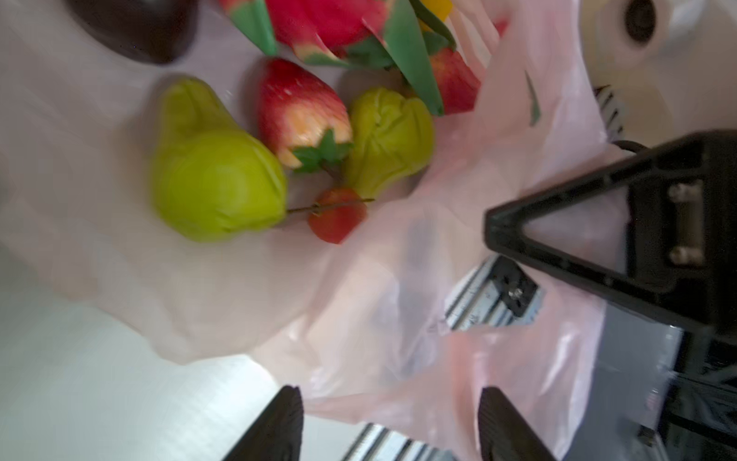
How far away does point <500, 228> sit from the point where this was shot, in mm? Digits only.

135

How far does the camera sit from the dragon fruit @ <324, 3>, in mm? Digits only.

157

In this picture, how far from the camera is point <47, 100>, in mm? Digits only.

163

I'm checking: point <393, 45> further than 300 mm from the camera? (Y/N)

N

